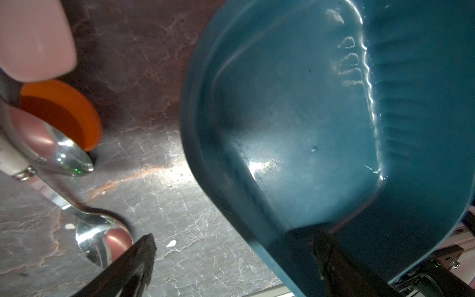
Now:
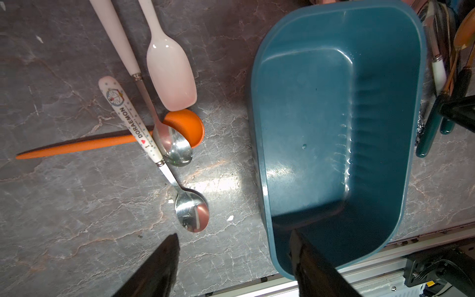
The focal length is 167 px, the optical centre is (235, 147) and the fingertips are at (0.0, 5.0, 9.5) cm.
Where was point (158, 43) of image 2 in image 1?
out of view
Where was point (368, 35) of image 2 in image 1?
out of view
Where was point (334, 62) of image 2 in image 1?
[335, 15]
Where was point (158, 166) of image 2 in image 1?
[19, 180]
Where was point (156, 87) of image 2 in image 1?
out of view
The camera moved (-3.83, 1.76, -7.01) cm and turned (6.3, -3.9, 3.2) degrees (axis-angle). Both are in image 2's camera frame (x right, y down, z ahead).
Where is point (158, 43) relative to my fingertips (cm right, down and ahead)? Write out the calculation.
In image 1: out of view, so can't triangulate
Depth by eye ≈ 15.2 cm
Right of the camera ≈ -7.0 cm
Down from the camera ≈ -8.8 cm
Offset = (right, down, depth) - fingertips = (-7.0, -8.8, 15.2) - (0.0, 5.0, 9.5) = (-7.0, -13.8, 5.7) cm
If I closed now, would that point be between the fingertips? no
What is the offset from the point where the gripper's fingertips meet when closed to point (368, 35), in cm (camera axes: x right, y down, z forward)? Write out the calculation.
In image 1: out of view, so can't triangulate
Depth by eye ≈ 16.4 cm
Right of the camera ≈ 13.1 cm
Down from the camera ≈ -10.4 cm
Offset = (right, down, depth) - fingertips = (13.1, -10.4, 16.4) - (0.0, 5.0, 9.5) = (13.1, -15.4, 6.9) cm
If I closed now, would that point be between the fingertips? no
